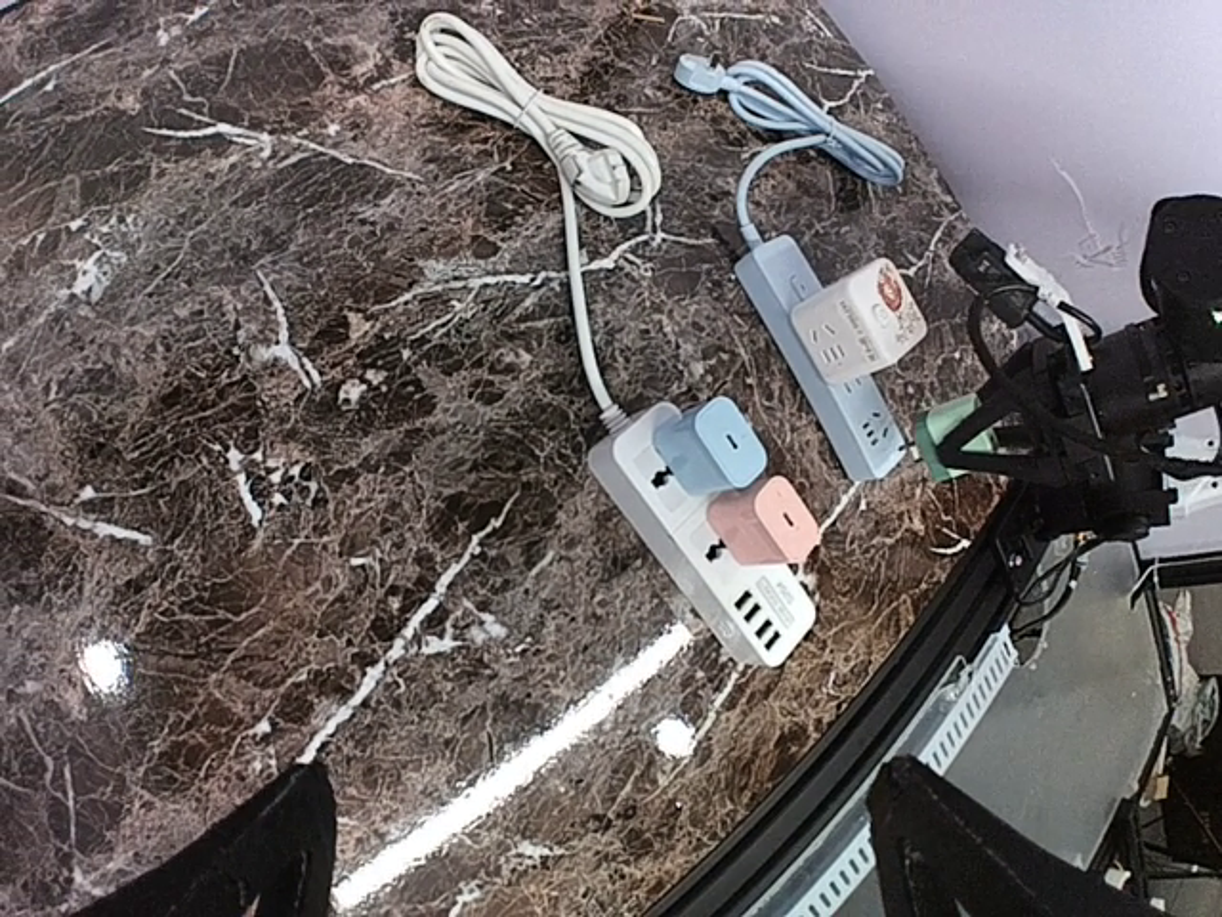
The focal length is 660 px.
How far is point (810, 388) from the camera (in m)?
0.416
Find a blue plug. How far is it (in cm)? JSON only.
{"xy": [711, 447], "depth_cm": 30.0}
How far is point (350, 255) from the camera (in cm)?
31.8
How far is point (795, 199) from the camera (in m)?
0.463
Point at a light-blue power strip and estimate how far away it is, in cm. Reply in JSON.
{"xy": [774, 272], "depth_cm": 39.9}
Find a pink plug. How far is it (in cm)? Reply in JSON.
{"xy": [766, 524], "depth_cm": 30.5}
